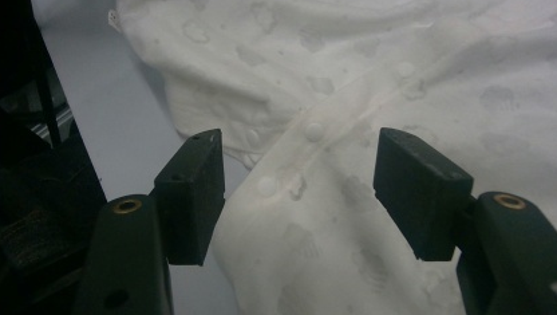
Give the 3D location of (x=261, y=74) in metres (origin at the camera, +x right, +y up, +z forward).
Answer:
(-0.009, 0.044, 0.155)

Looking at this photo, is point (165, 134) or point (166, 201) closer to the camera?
point (166, 201)

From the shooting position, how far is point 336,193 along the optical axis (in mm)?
141

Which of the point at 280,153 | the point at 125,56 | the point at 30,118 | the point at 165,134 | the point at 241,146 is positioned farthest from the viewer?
the point at 30,118

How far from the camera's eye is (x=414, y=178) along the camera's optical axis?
81mm

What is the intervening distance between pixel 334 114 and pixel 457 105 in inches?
2.56

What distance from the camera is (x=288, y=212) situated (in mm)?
134

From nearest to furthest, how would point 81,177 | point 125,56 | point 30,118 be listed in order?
point 125,56 < point 81,177 < point 30,118

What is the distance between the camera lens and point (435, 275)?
0.124 metres

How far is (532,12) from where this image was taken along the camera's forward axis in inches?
6.08

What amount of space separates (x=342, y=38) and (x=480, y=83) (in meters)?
0.078

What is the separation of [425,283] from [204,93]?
0.468ft

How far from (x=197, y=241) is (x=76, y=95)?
22.1 cm

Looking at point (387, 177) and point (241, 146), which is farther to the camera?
point (241, 146)

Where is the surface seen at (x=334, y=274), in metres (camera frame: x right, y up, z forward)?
(0.025, -0.052, 0.129)

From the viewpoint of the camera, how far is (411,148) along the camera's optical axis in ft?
0.285

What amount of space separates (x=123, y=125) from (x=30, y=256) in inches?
4.42

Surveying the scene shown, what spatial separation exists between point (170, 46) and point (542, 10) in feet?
0.649

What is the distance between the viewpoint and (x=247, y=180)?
5.49 inches

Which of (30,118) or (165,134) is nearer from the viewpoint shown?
(165,134)

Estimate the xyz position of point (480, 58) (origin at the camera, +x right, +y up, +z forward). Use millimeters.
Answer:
(103, 51, 147)

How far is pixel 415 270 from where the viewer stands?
0.417ft

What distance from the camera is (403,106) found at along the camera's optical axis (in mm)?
154
